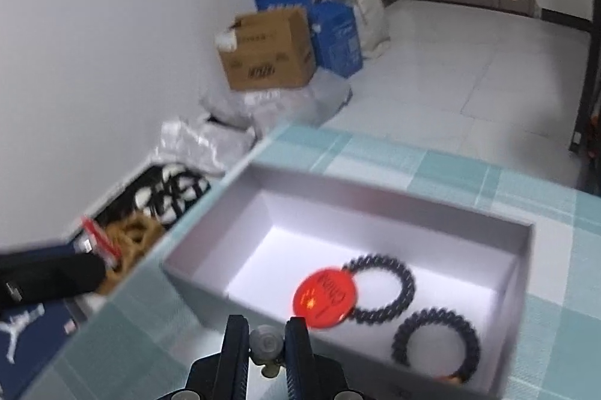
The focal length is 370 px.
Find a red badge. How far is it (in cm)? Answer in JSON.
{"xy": [326, 296], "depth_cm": 22.2}
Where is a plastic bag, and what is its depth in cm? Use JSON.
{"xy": [259, 112], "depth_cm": 105.3}
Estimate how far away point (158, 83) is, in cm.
104.7
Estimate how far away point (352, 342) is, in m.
0.21
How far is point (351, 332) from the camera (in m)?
0.21
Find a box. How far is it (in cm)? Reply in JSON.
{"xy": [265, 51], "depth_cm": 103.1}
